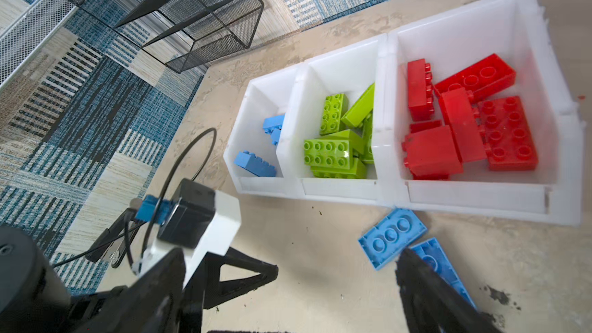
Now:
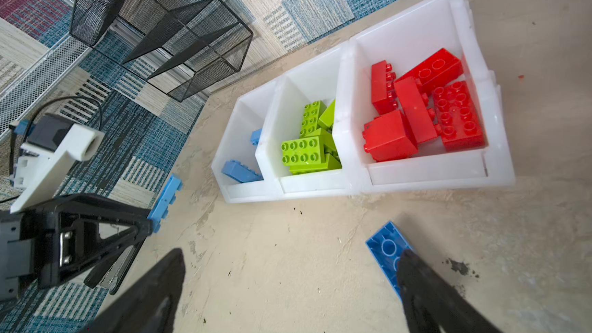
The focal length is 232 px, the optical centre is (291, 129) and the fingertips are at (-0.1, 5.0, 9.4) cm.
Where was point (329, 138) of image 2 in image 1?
[360, 143]
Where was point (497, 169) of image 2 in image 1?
[562, 209]
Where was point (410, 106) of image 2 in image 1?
[458, 121]
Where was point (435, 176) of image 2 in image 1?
[485, 204]
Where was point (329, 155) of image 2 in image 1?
[357, 159]
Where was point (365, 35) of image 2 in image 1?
[408, 31]
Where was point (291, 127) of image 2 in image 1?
[312, 122]
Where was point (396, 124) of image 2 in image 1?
[446, 144]
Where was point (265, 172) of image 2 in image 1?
[286, 170]
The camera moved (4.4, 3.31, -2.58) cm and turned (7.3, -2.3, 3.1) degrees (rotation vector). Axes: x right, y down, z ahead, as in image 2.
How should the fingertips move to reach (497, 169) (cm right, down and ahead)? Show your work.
In image 1: (562, 209)
Lens distortion: small
With the camera's turn undone = (562, 209) rotated by (-7.3, 2.3, -3.1) degrees = (606, 232)
Disparity in x = 606 − 497 = 109 px
Pixels from centre = 606 − 291 = 315 px
Depth = (focal length × move right − pixels from centre × move ahead) / disparity = (232 × 4.4 − 315 × (-2.58)) / 109 = (1020.8 − (-812.7)) / 109 = 1833.5 / 109 = 16.8 cm
Right of the camera ≈ 14.9 cm
Down from the camera ≈ 2.7 cm
Offset = (right, down, depth) − fingertips = (14.9, 2.7, 16.8) − (-0.1, 5.0, 9.4) = (15.0, -2.3, 7.4) cm
Would the fingertips close on that exact spot? no
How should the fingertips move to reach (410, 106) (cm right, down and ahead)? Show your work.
In image 1: (458, 121)
Lens distortion: small
With the camera's turn undone = (458, 121) rotated by (-7.3, 2.3, -3.1) degrees = (473, 141)
Disparity in x = 473 − 410 = 63 px
Pixels from centre = 473 − 291 = 182 px
Depth = (focal length × move right − pixels from centre × move ahead) / disparity = (232 × 4.4 − 182 × (-2.58)) / 63 = (1020.8 − (-469.56)) / 63 = 1490.36 / 63 = 23.7 cm
Right of the camera ≈ 12.1 cm
Down from the camera ≈ -2.2 cm
Offset = (right, down, depth) − fingertips = (12.1, -2.2, 23.7) − (-0.1, 5.0, 9.4) = (12.2, -7.2, 14.3) cm
Would the fingertips close on that exact spot? no
